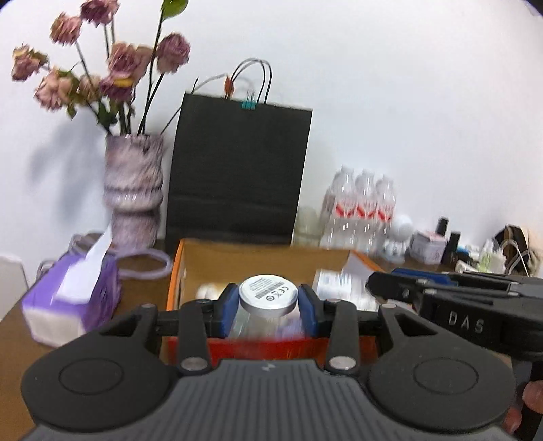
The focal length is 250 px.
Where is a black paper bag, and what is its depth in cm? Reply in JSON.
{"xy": [238, 161], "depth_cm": 46.0}
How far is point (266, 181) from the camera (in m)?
0.476
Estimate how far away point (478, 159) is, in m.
0.673
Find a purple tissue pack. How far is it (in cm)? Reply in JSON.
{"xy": [81, 317], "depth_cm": 19.8}
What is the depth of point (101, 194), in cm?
52.5
